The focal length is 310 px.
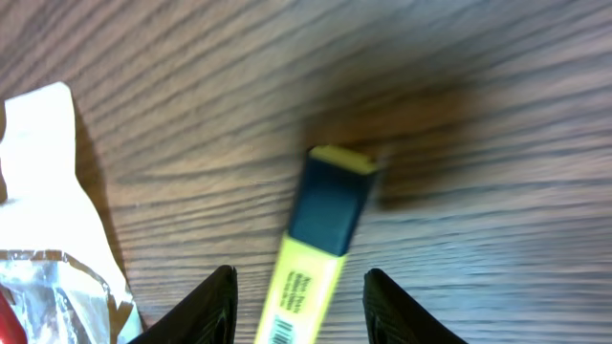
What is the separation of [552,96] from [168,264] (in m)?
0.173

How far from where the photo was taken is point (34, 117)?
0.147 m

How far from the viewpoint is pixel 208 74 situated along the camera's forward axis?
120 millimetres

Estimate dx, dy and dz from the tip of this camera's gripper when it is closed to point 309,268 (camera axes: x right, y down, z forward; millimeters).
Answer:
(2, -1, 12)

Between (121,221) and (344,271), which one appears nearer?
(344,271)

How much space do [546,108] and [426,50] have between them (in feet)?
0.128

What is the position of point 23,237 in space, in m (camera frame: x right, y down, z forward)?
(-0.135, 0.032, 0.149)

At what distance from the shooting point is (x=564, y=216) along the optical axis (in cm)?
9.8

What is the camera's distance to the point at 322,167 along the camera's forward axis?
98 millimetres

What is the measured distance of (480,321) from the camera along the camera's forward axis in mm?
118

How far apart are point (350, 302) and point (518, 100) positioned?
0.099m

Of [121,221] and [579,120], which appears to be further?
[121,221]

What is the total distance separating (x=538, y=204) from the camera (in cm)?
9.9

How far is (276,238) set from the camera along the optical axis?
134 mm

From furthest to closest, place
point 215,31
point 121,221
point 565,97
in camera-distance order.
1. point 121,221
2. point 215,31
3. point 565,97

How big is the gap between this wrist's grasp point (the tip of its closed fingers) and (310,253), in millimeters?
12

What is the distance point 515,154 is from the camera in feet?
0.318

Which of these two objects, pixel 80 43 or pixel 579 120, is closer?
pixel 579 120

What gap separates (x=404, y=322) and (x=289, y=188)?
72mm

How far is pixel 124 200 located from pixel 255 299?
8.2 cm

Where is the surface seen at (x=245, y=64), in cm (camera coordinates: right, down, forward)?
(-2.1, -3.9, 11.4)

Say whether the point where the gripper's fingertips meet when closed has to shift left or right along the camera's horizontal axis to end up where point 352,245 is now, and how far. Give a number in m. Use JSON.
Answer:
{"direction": "right", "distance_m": 0.020}

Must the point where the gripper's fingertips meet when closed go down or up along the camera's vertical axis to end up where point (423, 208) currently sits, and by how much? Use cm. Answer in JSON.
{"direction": "up", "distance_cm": 2.1}

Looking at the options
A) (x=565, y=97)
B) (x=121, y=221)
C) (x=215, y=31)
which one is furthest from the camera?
(x=121, y=221)

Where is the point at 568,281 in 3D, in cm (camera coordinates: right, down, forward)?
(9.0, 3.7, 10.4)

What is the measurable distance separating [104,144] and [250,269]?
92 millimetres

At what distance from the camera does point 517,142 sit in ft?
0.314
